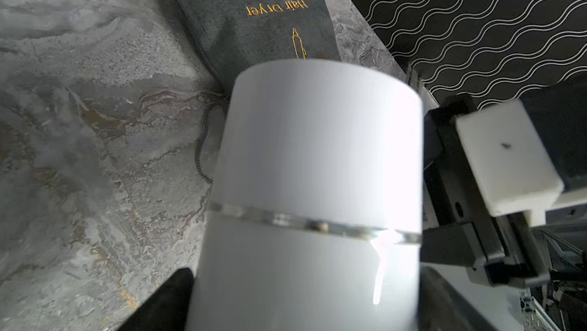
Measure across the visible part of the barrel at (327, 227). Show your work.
Physical size ≈ 5.8 cm
Endpoints: (206, 224), (420, 231)
Size in the image = √((420 - 206)² + (231 - 224)²) = 214 px
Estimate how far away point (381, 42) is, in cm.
61.2
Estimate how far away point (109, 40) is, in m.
0.249
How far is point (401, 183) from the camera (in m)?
0.076
